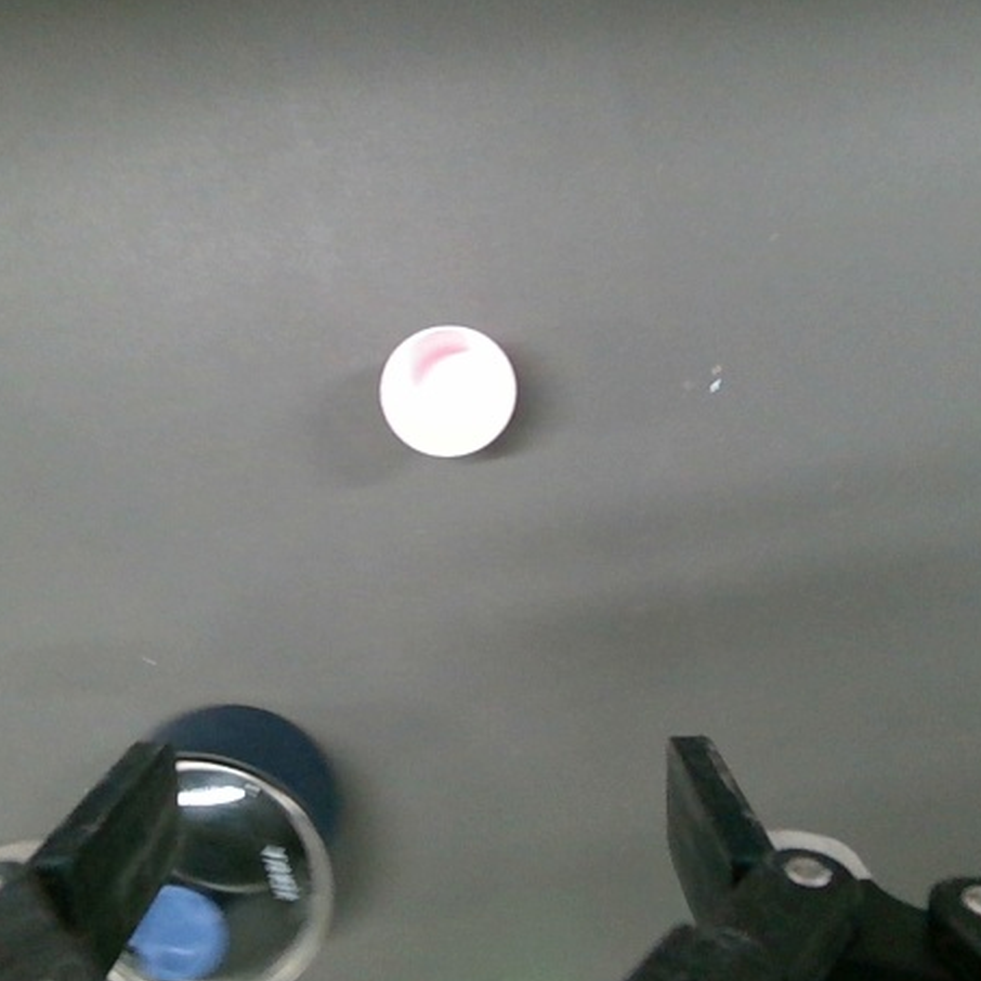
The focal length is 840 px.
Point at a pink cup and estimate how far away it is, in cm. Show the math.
Location: (447, 393)
Edge pixels: (380, 391), (516, 391)
Apparent span = 516 - 380 = 136 px
Real span ≈ 8.1 cm
Distance from the camera = focal length * real span / apparent span = 840 * 8.1 / 136 = 50.0 cm
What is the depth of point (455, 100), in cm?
53.8
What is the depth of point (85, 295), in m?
0.559
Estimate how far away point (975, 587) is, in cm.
59.8
